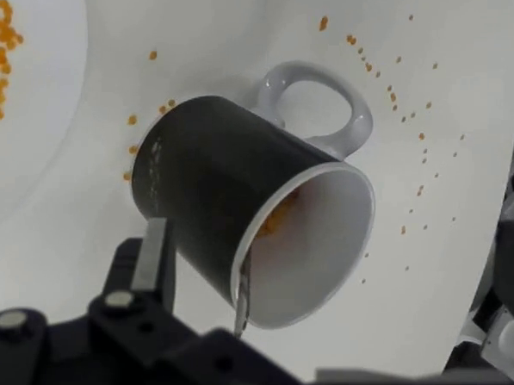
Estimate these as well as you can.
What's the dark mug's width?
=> about 11.5 cm
